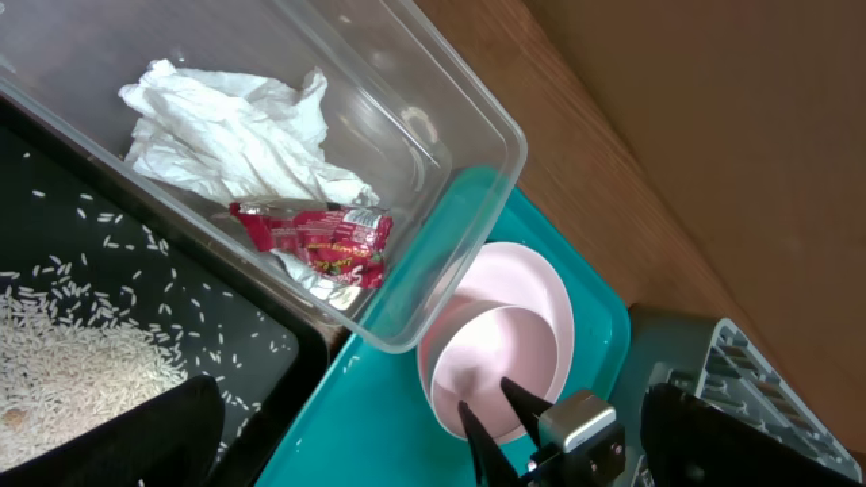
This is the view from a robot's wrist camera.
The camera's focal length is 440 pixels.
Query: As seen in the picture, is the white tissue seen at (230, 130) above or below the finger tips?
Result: above
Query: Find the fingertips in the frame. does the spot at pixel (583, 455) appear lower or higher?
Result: lower
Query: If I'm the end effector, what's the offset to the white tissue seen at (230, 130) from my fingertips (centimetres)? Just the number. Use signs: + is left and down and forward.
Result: 12.6, -1.7, 20.3
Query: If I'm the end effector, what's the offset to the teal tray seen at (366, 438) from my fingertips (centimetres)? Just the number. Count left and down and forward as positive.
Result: 5.7, 22.7, 18.1
